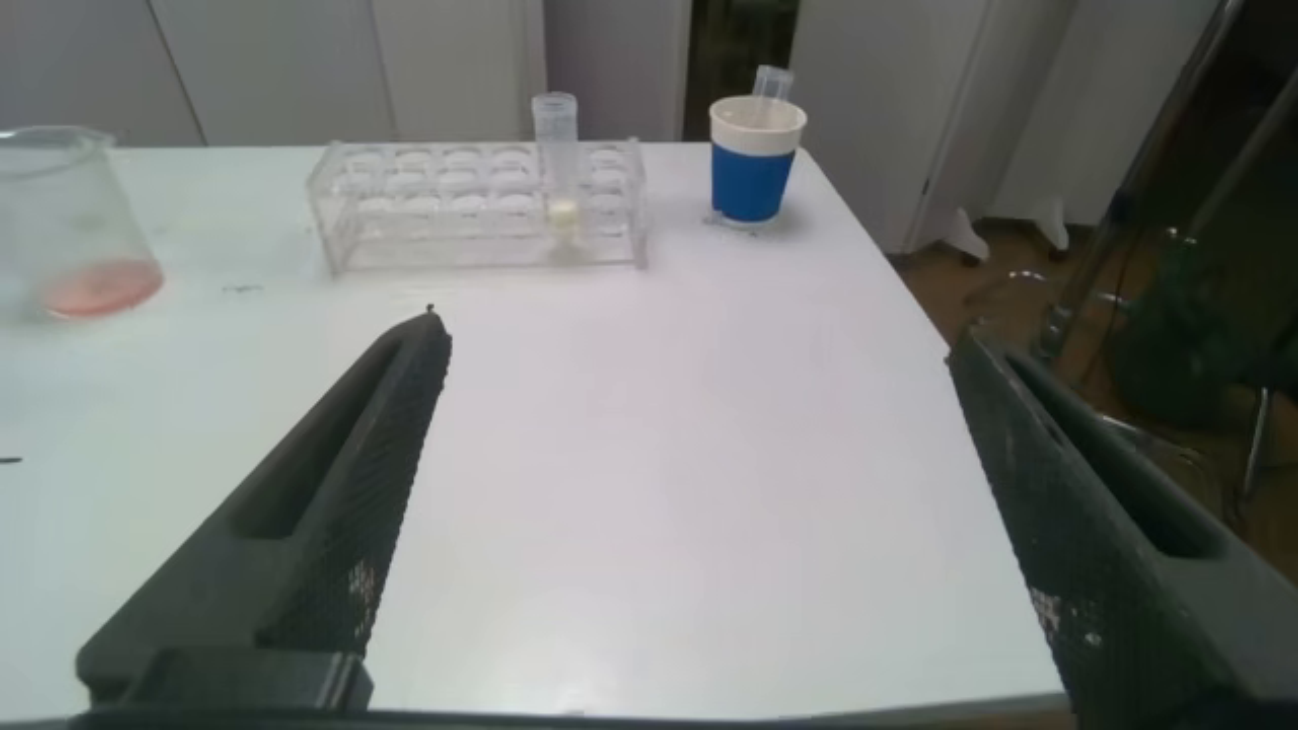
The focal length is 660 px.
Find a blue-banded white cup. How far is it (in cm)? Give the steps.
Pixel: (759, 122)
Edges: (758, 98), (758, 222)
Size in the image = 222 - 98 = 124 px
Physical size ≈ 10.1 cm
Depth = focal length · physical size / size in the image = 660 · 10.1 / 124 = 53.8 cm
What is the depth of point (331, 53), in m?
1.25
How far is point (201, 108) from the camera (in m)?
1.31
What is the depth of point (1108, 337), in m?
1.48
